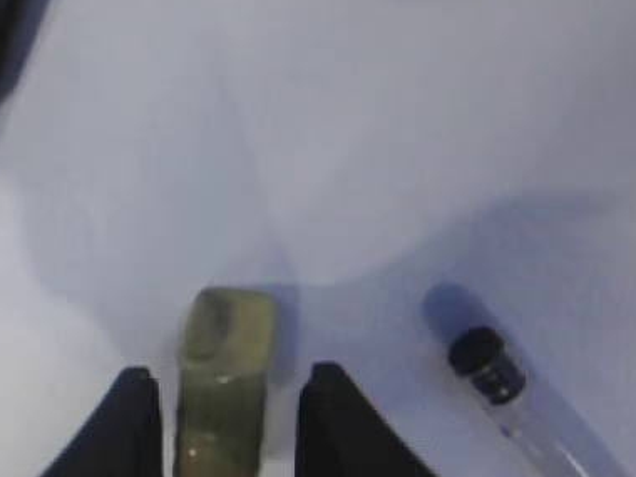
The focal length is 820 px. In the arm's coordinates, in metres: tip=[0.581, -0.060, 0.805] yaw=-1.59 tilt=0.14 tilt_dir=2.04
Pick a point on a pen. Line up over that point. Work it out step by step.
Pen: at (538, 420)
Where the gripper would land: (223, 390)
Error right in the picture ≈ 0.047 m
Error up in the picture ≈ -0.007 m
Picture right, in the arm's axes = (cos(yaw), sin(yaw)) = (cos(-1.59), sin(-1.59)) = (-0.019, -1.000)
Picture up, in the arm's axes = (-sin(yaw), cos(yaw)) = (1.000, -0.019)
Move = error right * picture right + error up * picture up = 0.047 * (-0.019, -1.000) + (-0.007) * (1.000, -0.019) = (-0.008, -0.047) m
Goal = tip + move = (0.581, -0.060) + (-0.008, -0.047) = (0.573, -0.107) m
Length of the move = sqrt((-0.008)^2 + (-0.047)^2) = 0.048 m
Lined up already (within 0.02 m)? 0.048 >= 0.02, so no
